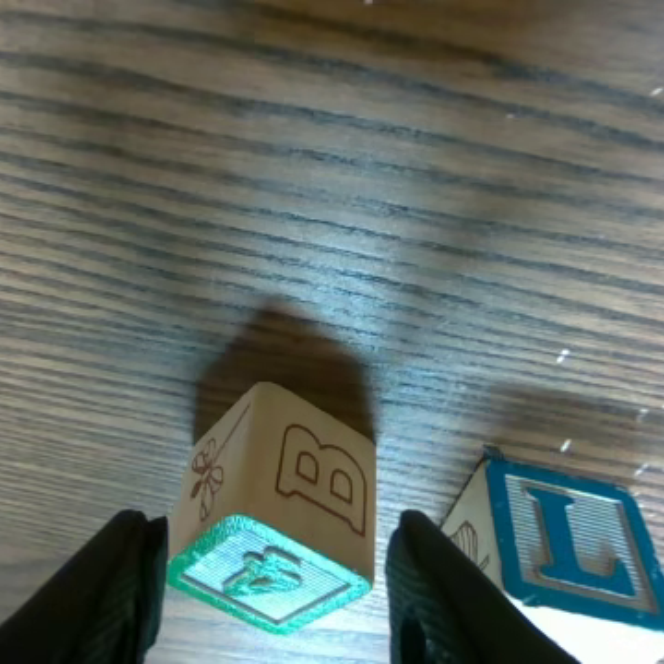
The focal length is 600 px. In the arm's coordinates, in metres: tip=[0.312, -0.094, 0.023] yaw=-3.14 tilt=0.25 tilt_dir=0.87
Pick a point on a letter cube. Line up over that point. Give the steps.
Letter cube: at (273, 519)
Where the gripper would land: (251, 540)
Error right in the picture ≈ 0.003 m
Error up in the picture ≈ 0.003 m
Picture right, in the arm's axes = (cos(yaw), sin(yaw)) = (cos(-3.14), sin(-3.14)) = (-1.000, -0.002)
Picture up, in the arm's axes = (-sin(yaw), cos(yaw)) = (0.002, -1.000)
Move = error right · picture right + error up · picture up = 0.003 · (-1.000, -0.002) + 0.003 · (0.002, -1.000) = (-0.003, -0.003) m
New position = tip + move = (0.312, -0.094) + (-0.003, -0.003) = (0.309, -0.097) m
Distance to move = √((-0.003)² + (-0.003)²) = 0.004 m
Lined up before the move (within 0.02 m)? 0.004 < 0.02, so yes
